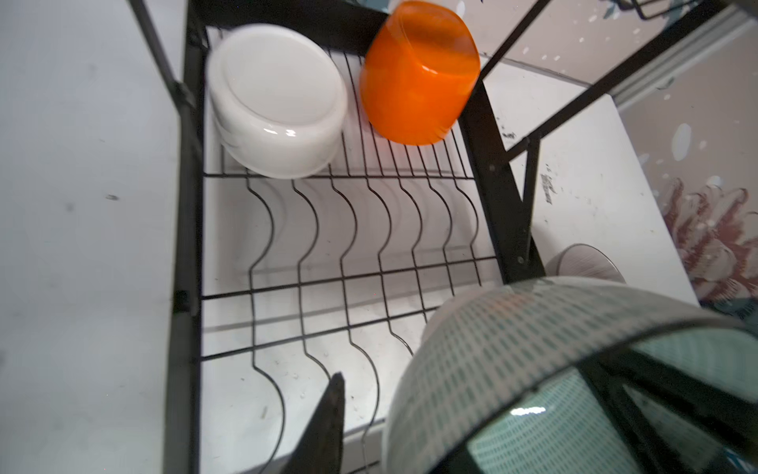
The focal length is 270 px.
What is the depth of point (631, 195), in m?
0.47
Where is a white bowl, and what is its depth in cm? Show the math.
Pixel: (279, 98)
Edge pixels: (214, 115), (345, 85)
Size in the image = √((345 − 214)² + (115 − 85)²) = 134 px
Actual size ≈ 9.9 cm
Distance = focal length × actual size ÷ size in the image = 270 × 9.9 ÷ 134 = 19.9 cm
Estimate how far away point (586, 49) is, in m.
0.51
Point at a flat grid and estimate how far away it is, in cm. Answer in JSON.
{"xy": [410, 160], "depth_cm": 29.5}
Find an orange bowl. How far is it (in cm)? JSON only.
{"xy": [419, 74], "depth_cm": 22.8}
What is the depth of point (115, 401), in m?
0.17
